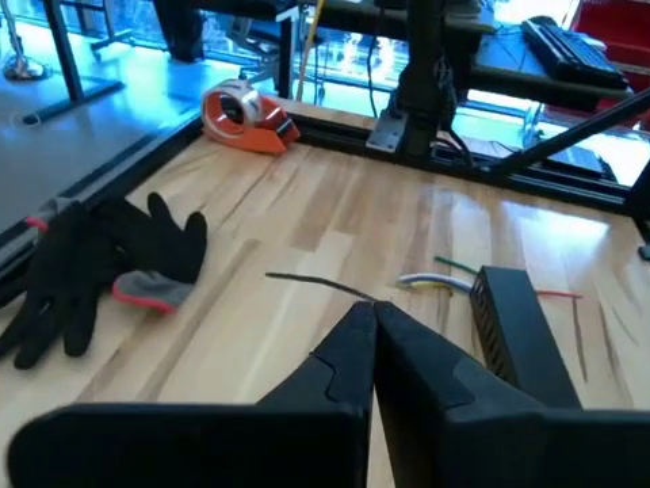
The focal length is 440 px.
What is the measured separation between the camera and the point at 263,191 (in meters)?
0.673

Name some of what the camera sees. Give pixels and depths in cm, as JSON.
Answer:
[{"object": "orange tape roll", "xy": [245, 111], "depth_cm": 73.6}]

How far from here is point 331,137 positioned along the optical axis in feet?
2.696

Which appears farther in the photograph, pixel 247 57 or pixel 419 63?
pixel 247 57

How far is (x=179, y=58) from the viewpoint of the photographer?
3848 mm

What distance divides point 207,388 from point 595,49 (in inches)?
56.39

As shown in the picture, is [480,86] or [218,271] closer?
[218,271]

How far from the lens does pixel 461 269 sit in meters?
0.571

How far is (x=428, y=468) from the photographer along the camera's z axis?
0.071 m

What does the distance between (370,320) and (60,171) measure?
2764 millimetres

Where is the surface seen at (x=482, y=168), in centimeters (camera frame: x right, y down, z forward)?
(27.9, -13.3, 76.9)

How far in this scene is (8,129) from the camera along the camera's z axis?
2.727 m

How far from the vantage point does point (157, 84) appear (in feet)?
11.638

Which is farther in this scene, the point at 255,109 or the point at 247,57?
the point at 247,57

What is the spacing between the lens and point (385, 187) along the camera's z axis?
720 millimetres

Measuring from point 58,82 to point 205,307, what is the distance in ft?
12.300

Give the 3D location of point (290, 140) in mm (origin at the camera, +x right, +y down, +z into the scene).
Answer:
(-61, -183, 780)

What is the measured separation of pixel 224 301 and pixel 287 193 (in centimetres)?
24.7
